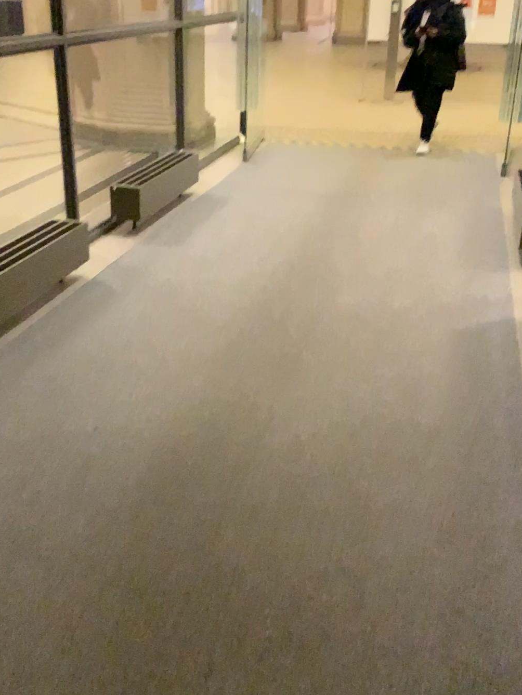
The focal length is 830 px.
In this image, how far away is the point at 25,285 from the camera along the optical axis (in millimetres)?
3782

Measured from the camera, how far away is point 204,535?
2.35m

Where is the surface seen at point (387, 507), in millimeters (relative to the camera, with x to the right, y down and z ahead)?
(381, 483, 2509)

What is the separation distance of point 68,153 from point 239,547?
2817mm

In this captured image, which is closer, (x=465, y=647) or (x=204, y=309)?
(x=465, y=647)

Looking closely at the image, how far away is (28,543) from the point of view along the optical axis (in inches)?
90.1

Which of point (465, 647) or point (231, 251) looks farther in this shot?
point (231, 251)

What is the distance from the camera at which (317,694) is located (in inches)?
72.4

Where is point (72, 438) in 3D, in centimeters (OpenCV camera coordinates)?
(-65, 31, 283)

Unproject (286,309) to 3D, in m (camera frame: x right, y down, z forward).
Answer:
(0.12, -0.18, 3.99)

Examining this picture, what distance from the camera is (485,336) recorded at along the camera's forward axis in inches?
148

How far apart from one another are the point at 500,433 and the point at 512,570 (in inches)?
30.4

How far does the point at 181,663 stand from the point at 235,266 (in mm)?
2910

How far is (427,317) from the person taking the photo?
397 centimetres

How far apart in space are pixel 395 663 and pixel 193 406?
1.37 meters

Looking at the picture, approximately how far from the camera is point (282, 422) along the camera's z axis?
2.97 metres

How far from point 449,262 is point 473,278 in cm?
26

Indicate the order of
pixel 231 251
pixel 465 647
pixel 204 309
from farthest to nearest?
pixel 231 251 → pixel 204 309 → pixel 465 647

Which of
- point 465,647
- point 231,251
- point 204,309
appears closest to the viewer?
point 465,647

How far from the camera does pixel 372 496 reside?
2565 millimetres

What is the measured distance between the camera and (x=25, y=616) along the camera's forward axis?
202cm

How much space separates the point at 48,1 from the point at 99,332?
6.11 feet
